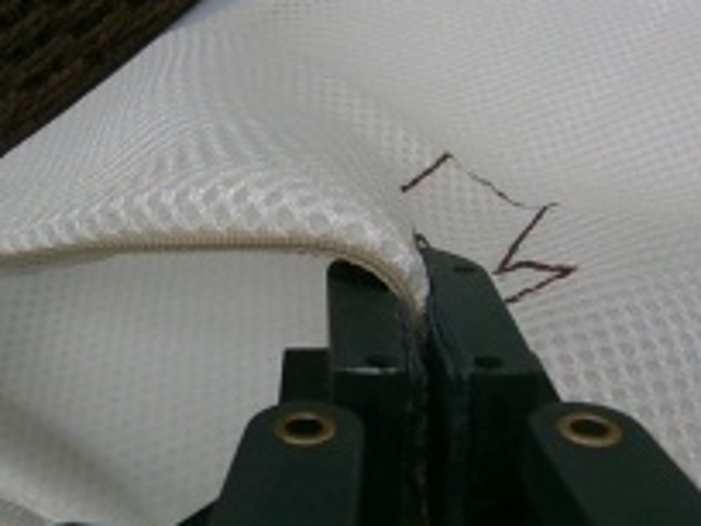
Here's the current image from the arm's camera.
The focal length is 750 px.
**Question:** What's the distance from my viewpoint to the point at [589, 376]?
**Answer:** 6.0 in

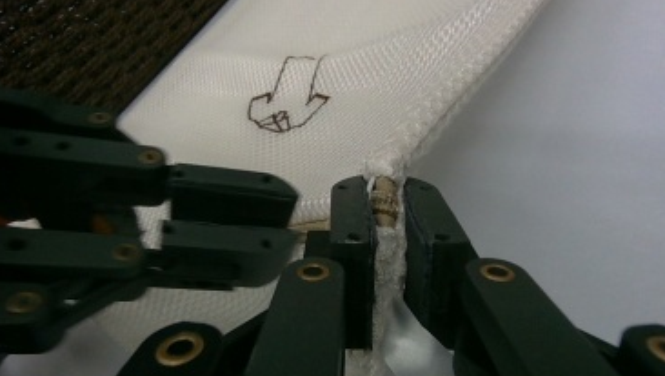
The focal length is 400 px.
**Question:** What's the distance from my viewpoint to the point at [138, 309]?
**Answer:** 7.5 in

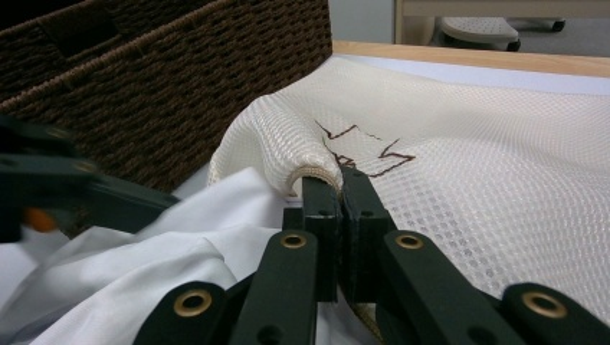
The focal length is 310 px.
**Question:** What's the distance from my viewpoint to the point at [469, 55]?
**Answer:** 14.9 in

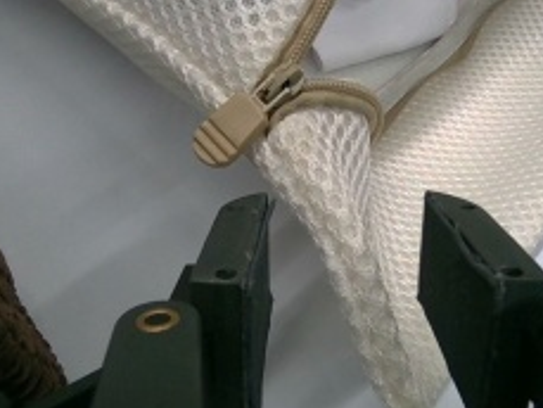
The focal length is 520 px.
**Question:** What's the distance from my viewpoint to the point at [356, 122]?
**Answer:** 3.7 in

